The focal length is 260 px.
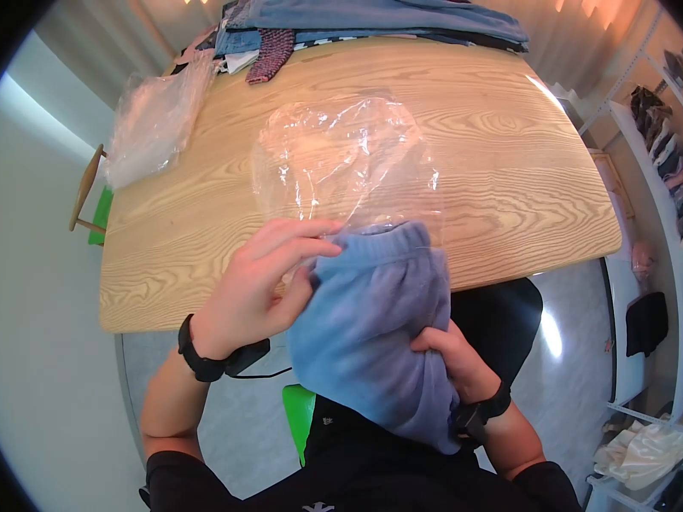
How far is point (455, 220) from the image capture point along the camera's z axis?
353mm

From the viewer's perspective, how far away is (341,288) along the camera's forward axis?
259 millimetres

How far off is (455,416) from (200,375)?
0.306m

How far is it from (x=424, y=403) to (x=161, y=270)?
1.593ft

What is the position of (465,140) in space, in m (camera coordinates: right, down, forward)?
(0.206, -0.199, 0.379)

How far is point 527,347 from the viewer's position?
0.382 metres

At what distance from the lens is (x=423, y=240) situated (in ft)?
0.801

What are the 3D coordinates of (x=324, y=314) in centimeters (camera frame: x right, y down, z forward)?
(-1.7, 5.8, 25.5)

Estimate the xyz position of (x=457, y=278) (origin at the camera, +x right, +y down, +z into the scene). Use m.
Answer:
(0.157, 0.030, 0.331)

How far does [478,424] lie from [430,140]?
1.442 ft

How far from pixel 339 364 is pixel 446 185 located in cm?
29.2

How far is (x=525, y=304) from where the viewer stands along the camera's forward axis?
1.255 feet

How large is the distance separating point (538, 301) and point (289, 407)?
65.0 centimetres

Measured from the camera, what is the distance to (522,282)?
0.389 meters

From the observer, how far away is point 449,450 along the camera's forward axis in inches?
9.71

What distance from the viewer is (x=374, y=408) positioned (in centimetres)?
26.4

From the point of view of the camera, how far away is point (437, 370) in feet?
0.820

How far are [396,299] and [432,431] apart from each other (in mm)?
174
